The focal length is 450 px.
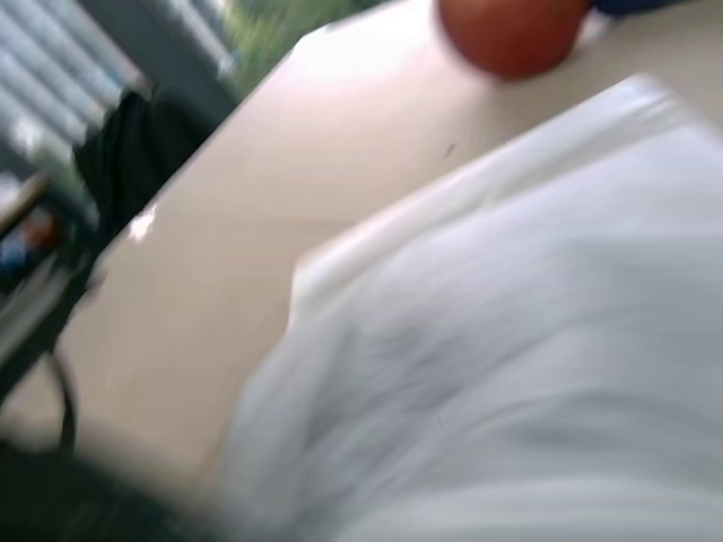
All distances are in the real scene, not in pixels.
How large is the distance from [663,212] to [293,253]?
0.201 metres

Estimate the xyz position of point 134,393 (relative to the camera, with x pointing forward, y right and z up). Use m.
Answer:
(0.292, -0.143, -0.080)

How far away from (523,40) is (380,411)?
0.209 meters

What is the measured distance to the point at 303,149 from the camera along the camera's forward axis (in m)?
0.390

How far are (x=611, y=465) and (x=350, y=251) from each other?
6.52 inches

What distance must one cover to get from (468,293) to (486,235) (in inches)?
1.25

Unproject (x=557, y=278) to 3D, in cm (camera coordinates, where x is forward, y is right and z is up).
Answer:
(17.4, 8.0, -0.3)

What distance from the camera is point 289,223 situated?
1.052 feet

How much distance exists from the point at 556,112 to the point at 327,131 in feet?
0.663

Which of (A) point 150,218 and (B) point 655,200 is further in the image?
(A) point 150,218

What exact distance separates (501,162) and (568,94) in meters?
0.055

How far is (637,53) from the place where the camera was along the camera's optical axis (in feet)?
0.755

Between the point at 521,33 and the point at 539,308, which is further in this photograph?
the point at 521,33

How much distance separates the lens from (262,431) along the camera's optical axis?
20.7 centimetres

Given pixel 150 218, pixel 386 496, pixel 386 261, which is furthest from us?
pixel 150 218

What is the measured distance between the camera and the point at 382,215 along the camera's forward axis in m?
0.265

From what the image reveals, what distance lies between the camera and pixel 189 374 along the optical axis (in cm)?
27.2

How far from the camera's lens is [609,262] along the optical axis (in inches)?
6.54

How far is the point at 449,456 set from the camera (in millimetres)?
157

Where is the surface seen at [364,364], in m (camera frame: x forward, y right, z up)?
(0.200, 0.005, -0.041)

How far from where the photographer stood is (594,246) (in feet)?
0.567

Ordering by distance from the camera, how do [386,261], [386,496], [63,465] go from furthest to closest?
[386,261] → [386,496] → [63,465]
